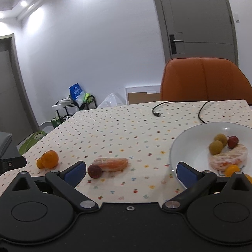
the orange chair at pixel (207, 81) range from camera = 0.57 m
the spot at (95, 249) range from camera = 0.03 m
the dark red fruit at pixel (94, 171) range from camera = 0.24 m
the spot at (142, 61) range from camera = 1.57 m
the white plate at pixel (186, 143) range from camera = 0.24 m
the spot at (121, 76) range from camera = 1.73 m
